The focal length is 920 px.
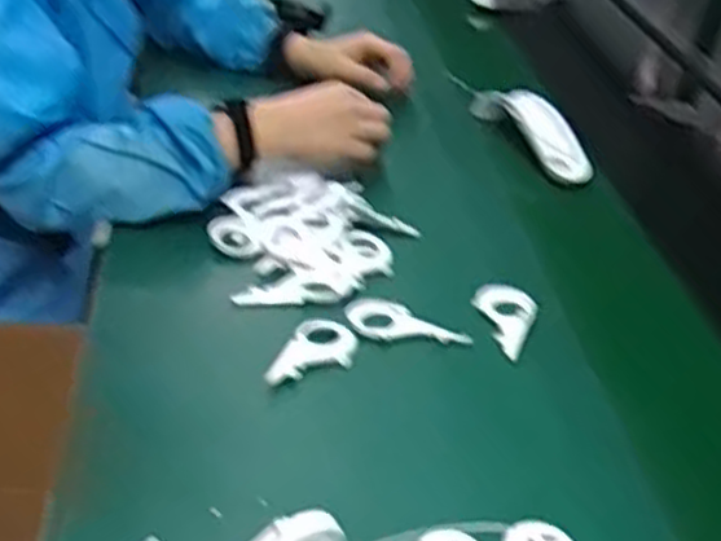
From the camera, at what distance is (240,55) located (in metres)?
1.299

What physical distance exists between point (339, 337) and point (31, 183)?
0.987 ft

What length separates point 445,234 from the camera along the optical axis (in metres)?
0.898

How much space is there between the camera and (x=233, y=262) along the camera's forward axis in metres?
0.818

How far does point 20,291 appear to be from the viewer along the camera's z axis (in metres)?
0.992

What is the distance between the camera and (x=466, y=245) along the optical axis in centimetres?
88.2

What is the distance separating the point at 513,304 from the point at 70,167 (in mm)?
393

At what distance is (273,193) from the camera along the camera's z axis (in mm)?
902

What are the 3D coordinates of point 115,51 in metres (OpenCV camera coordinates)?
(-0.240, -0.210, 0.956)

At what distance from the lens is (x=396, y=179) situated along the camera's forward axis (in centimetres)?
98.7

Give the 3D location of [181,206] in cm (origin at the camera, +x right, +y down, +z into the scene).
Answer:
(-16.1, -5.5, 85.4)

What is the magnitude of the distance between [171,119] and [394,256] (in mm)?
229

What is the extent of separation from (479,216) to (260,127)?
231 millimetres

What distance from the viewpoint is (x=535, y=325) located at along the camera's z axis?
769 mm

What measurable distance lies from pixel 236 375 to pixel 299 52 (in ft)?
2.004

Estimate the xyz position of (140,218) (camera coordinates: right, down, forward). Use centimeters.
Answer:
(-20.1, -4.6, 86.7)

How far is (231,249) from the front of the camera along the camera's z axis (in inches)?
32.63
